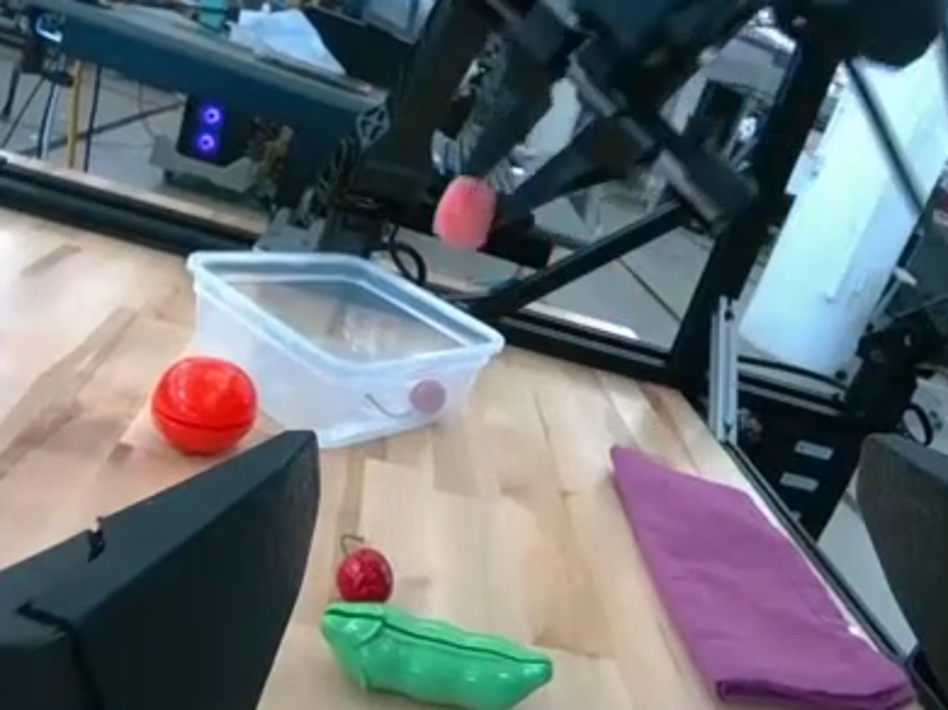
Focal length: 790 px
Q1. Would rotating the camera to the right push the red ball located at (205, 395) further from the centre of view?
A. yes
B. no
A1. A. yes

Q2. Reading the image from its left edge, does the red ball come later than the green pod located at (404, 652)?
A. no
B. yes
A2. A. no

